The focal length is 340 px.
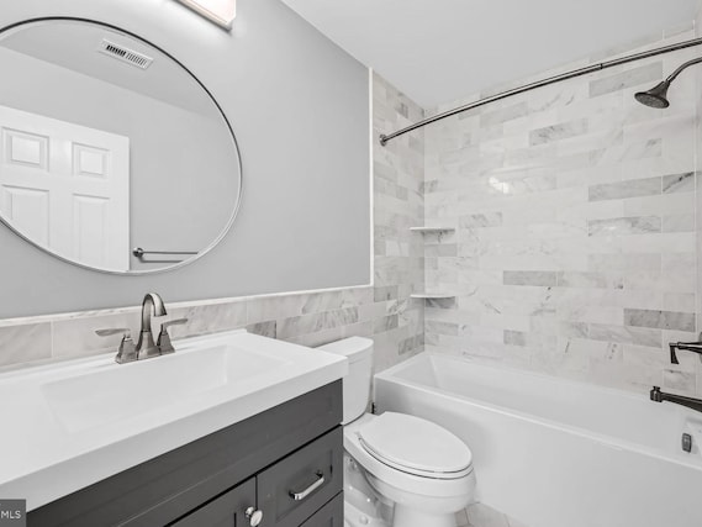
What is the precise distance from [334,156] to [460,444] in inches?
61.6

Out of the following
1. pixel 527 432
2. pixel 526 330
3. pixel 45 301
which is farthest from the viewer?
pixel 526 330

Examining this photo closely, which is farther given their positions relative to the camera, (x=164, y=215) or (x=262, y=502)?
(x=164, y=215)

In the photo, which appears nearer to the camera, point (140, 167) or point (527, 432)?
point (140, 167)

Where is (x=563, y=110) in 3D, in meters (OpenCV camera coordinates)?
(1.34, -0.97, 2.19)

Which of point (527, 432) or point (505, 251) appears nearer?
point (527, 432)

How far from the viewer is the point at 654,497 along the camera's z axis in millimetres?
1375

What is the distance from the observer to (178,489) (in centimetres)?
61

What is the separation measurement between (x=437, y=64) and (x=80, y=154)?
2036 mm

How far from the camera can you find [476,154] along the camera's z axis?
2.51m

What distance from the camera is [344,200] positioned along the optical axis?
1969mm

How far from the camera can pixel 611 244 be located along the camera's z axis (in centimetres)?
204

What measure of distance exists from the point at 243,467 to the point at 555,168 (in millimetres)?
2386

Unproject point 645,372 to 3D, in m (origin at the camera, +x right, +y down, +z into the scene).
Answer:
(1.64, 0.61, 1.95)

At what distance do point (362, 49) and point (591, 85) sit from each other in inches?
55.1

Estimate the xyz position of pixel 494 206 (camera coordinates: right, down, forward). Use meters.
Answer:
(1.01, -0.40, 2.43)

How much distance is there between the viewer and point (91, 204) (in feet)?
3.32

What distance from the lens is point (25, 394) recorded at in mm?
735

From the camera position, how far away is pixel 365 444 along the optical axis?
58.8 inches

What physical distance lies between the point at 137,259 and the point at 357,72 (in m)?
1.71

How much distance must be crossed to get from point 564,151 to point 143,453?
256 cm

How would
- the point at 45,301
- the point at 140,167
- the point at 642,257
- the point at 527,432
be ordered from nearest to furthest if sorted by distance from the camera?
the point at 45,301, the point at 140,167, the point at 527,432, the point at 642,257

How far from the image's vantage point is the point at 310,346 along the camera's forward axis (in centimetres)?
169
